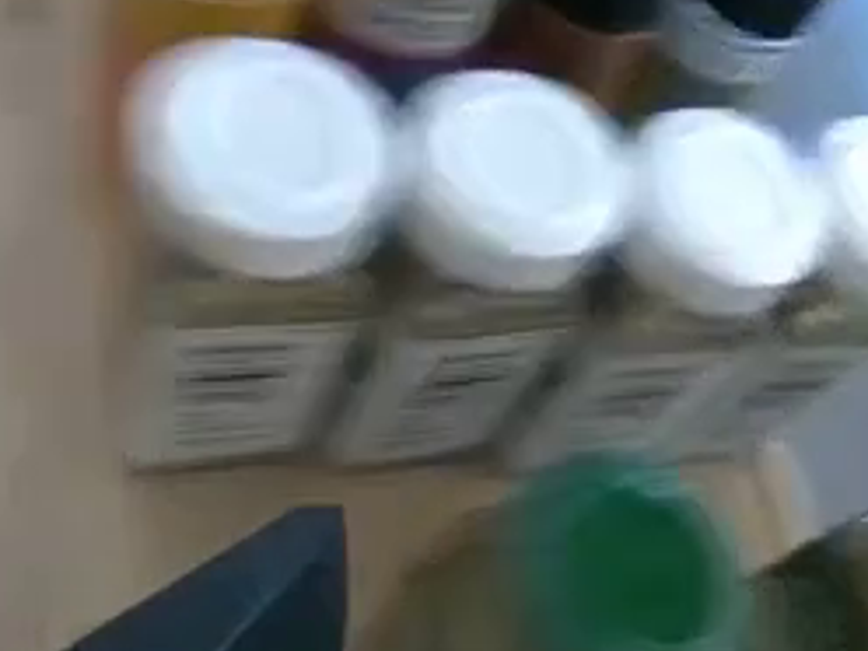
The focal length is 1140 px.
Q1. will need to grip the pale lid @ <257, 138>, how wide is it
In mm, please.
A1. 45

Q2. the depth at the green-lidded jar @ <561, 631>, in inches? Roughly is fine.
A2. 7

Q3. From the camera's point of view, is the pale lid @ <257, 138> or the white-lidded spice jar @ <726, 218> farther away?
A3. white-lidded spice jar

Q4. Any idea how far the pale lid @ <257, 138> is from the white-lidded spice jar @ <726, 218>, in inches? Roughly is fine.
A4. 4

